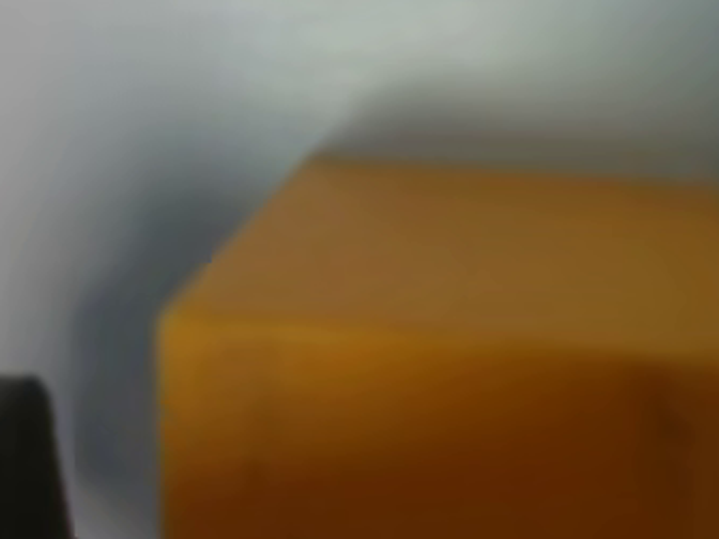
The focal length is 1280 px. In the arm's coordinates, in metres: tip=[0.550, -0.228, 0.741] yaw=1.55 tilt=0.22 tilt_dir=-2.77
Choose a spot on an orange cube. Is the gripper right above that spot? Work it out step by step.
Orange cube: pixel (467, 371)
Where the gripper would land: (531, 430)
Gap right in the image: about -0.002 m
Gap up in the image: about 0.018 m
Image right, in the arm's axes = (cos(yaw), sin(yaw)) = (cos(1.55), sin(1.55)) = (0.021, 1.000)
Image up, in the arm's axes = (-sin(yaw), cos(yaw)) = (-1.000, 0.021)
Move = gap right * image right + gap up * image up = -0.002 * (0.021, 1.000) + 0.018 * (-1.000, 0.021) = (-0.018, -0.002) m
Target = tip + move = (0.550, -0.228) + (-0.018, -0.002) = (0.532, -0.230) m
Distance to move = sqrt((-0.018)^2 + (-0.002)^2) = 0.018 m
Lined up (within 0.02 m)? 0.018 < 0.02, so yes
